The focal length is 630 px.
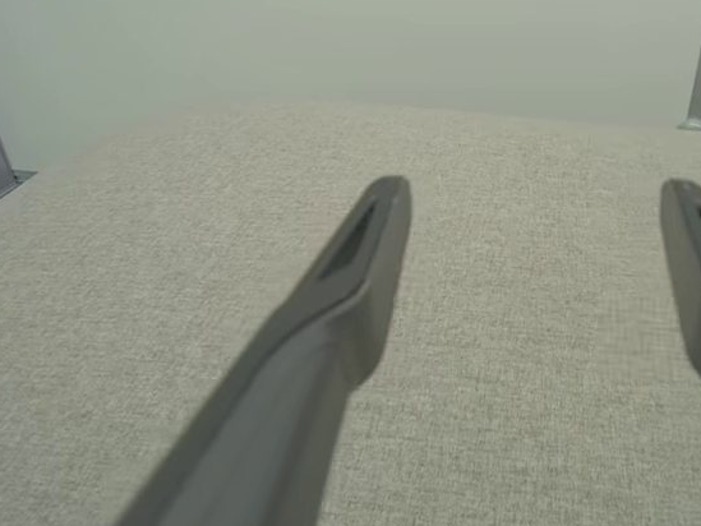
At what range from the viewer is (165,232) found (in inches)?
14.47

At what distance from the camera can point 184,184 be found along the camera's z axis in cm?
41.1

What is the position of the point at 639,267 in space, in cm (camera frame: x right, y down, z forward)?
(14.0, 0.5, 28.9)

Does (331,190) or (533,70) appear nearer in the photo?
(331,190)

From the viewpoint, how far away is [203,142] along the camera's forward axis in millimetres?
458

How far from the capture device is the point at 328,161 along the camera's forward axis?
408 mm

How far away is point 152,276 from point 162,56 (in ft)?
2.015

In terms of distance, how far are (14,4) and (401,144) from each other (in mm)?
702

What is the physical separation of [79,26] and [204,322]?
0.718 metres

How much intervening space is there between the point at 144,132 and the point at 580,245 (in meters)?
0.329

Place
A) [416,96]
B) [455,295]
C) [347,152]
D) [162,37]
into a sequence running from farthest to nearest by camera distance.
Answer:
1. [162,37]
2. [416,96]
3. [347,152]
4. [455,295]

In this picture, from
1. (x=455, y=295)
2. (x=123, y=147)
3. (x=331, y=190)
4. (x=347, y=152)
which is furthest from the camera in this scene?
(x=123, y=147)

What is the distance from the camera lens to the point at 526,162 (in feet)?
1.260

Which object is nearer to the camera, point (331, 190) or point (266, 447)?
point (266, 447)

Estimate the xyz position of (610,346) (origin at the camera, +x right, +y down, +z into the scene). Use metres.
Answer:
(0.109, 0.037, 0.256)

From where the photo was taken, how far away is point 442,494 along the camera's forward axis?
0.736 feet

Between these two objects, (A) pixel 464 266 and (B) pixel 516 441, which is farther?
(A) pixel 464 266

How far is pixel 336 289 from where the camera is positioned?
0.084m

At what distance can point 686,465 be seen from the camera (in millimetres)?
213

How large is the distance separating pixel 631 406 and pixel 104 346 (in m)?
0.221

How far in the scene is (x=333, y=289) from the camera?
0.084 metres

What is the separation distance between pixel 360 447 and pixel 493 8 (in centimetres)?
59.4

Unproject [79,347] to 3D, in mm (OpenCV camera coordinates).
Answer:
(-111, 34, 306)
